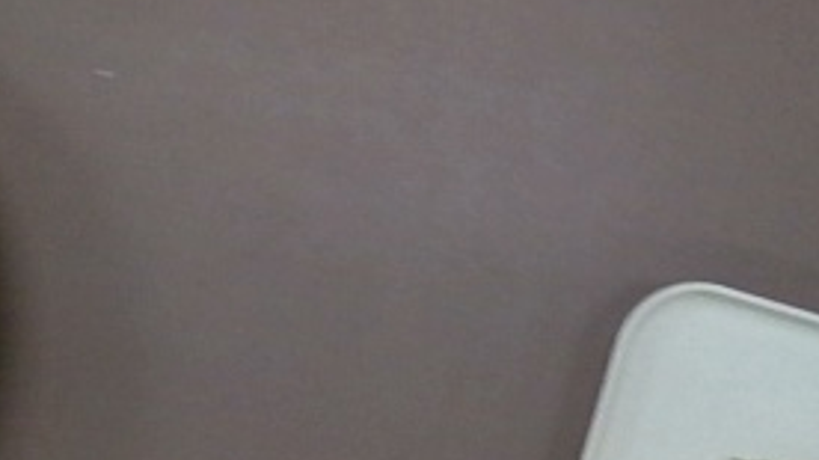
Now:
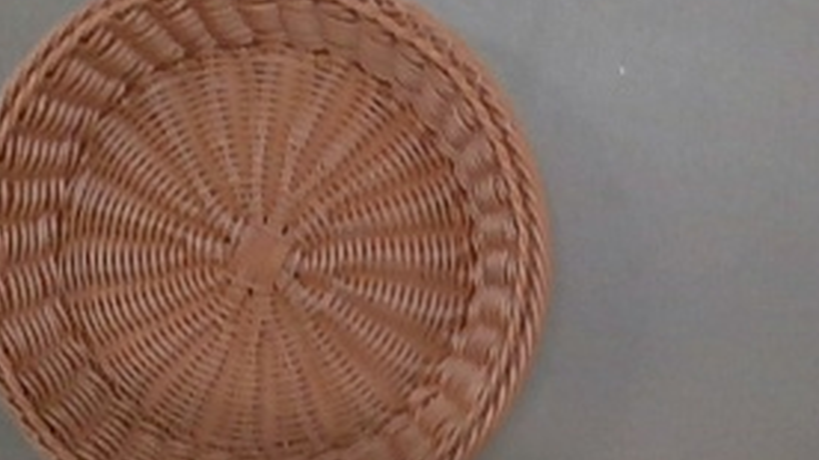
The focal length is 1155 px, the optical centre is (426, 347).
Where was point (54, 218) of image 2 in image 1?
out of view
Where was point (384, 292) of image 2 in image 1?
out of view
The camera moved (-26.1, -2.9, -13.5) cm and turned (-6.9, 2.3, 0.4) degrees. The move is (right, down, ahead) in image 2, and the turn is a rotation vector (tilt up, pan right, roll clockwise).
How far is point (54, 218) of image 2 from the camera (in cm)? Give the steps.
In image 1: out of view, so can't triangulate
Depth ≈ 60.1 cm
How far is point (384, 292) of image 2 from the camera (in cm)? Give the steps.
In image 1: out of view, so can't triangulate
Depth ≈ 61.0 cm
